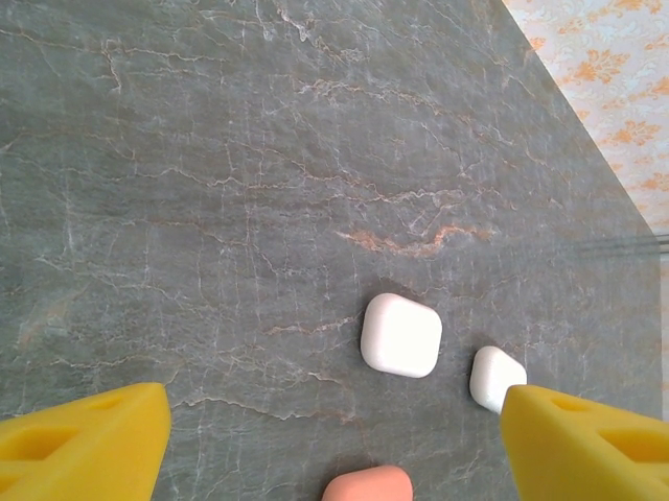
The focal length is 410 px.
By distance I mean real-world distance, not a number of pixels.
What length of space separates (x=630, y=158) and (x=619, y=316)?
0.240m

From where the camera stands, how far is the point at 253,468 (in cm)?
18.9

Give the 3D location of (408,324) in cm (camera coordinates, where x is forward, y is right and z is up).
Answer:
(23.9, 4.6, -4.2)

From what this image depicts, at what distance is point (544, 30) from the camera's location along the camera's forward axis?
0.455 m

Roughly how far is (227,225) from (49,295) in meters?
0.075

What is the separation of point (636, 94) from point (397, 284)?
466 mm

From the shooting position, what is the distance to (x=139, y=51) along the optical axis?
0.565ft

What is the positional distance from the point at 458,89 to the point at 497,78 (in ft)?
0.255

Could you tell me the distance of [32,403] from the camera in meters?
0.139

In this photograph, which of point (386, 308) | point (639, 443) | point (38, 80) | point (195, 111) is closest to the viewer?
point (639, 443)

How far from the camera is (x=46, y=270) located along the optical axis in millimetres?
144

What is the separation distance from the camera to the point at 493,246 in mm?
351

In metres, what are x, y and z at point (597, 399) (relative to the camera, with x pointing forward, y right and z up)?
(0.480, 0.316, -0.174)

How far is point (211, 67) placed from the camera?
0.634ft

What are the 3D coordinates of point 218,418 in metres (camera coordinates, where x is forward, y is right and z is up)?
(0.181, -0.049, -0.074)

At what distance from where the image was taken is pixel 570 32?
0.451 meters

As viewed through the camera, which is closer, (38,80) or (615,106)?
(38,80)

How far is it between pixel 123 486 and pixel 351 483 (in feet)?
0.525

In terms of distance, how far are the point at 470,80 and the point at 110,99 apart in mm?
295

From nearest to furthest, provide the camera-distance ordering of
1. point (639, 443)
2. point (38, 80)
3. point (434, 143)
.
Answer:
point (639, 443), point (38, 80), point (434, 143)

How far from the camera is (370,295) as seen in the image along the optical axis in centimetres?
24.9

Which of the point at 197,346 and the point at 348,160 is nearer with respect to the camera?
the point at 197,346

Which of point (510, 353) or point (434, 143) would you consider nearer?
point (434, 143)
